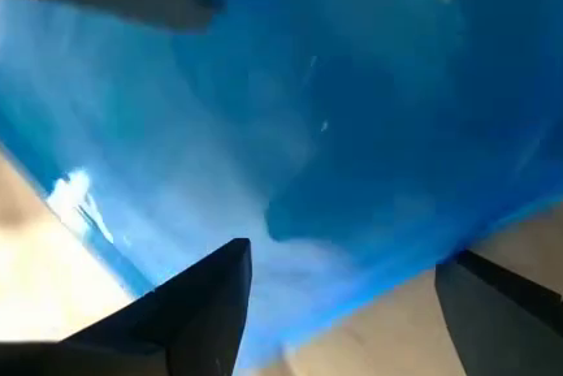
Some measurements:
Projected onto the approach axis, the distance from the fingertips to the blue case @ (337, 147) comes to 16 millimeters.
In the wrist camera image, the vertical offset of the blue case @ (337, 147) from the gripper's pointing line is 27 millimeters up.
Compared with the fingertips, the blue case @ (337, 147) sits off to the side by 4 millimeters left.
